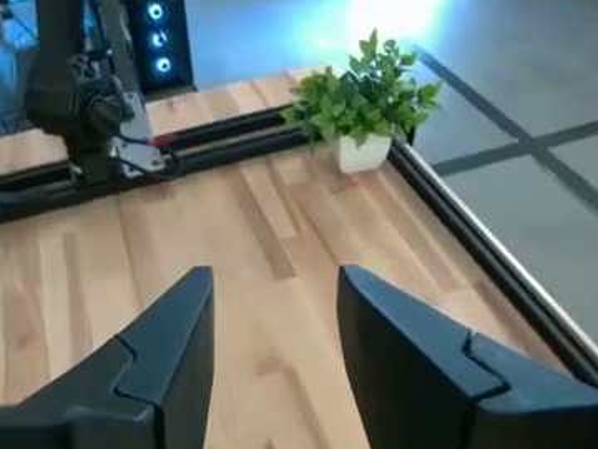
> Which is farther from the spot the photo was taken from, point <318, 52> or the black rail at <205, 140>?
Point <318, 52>.
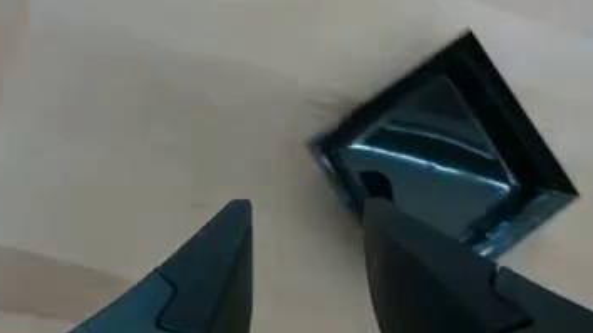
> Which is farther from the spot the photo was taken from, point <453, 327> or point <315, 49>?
Point <315, 49>.
